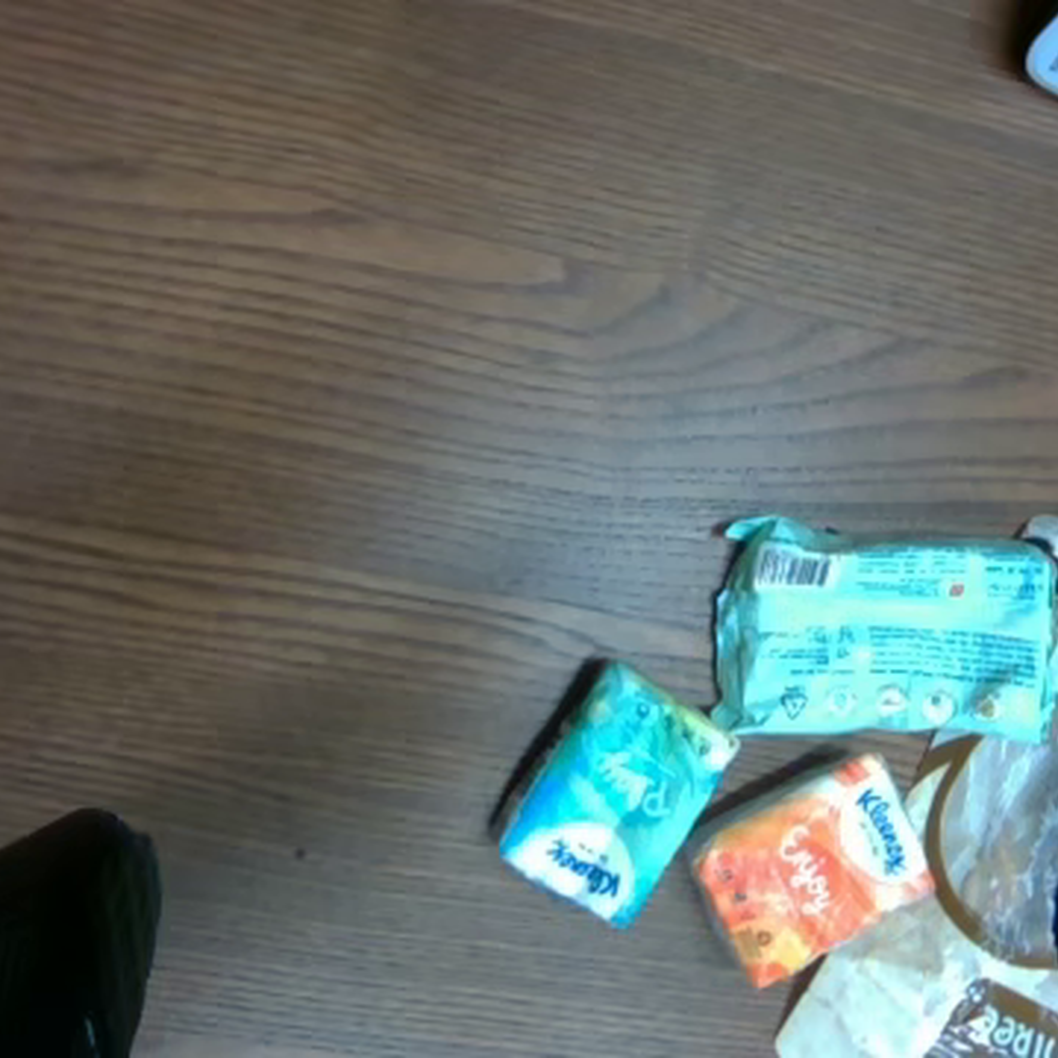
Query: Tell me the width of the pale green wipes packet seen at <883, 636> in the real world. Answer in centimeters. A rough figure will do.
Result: Approx. 6 centimeters.
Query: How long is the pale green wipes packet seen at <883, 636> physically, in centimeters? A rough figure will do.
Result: Approx. 12 centimeters.
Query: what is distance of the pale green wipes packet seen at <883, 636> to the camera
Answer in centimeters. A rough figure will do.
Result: Approx. 33 centimeters.
